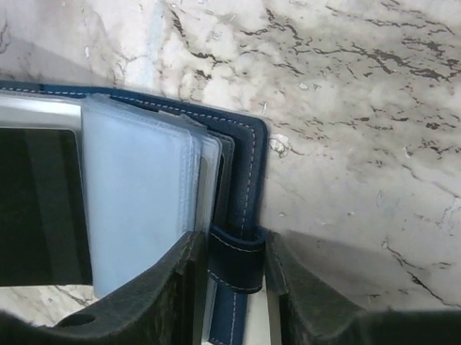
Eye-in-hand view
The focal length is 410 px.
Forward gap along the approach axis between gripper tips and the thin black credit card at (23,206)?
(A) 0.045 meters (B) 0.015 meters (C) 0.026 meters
C
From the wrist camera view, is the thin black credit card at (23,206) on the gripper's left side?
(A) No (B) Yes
B
